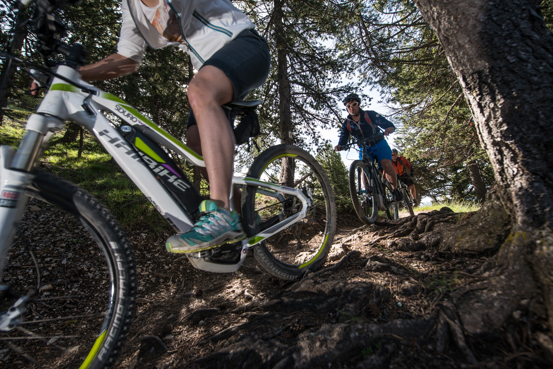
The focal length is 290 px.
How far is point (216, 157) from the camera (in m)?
1.01
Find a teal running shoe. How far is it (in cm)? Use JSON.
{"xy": [208, 231], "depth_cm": 94.2}
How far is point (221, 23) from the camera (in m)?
1.13
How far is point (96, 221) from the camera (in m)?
0.86
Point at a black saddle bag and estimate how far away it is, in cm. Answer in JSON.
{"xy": [247, 127], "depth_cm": 123.1}
